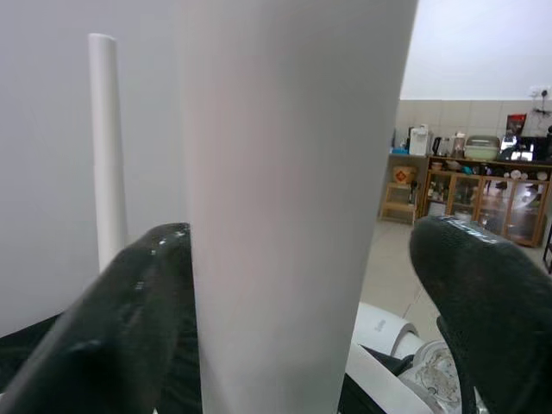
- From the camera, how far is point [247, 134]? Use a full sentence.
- In this image, the depth of point [247, 134] is roughly 2.2 inches.
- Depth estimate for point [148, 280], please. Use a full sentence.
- Relative to the camera, point [148, 280] sits at a depth of 2.6 inches.
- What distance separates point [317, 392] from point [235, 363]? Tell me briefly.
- Straight-line distance, point [317, 392] to point [235, 363]: 0.9 inches.
